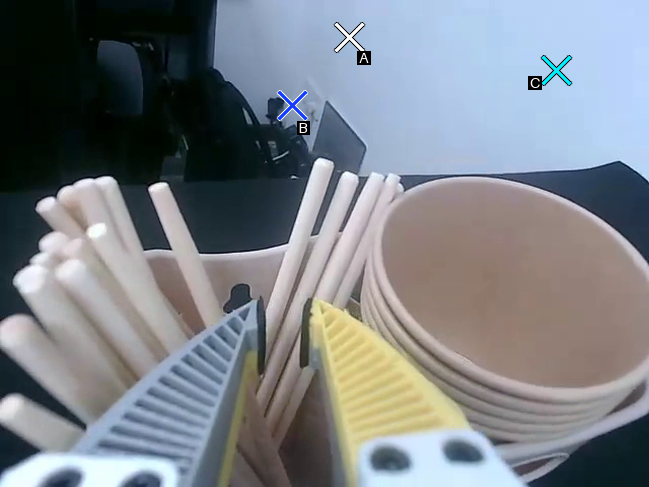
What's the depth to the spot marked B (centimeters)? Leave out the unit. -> 139.0
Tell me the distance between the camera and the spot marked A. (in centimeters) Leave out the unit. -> 111.0
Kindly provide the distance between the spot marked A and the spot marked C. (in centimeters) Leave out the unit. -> 54.3
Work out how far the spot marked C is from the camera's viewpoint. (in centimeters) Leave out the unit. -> 70.5
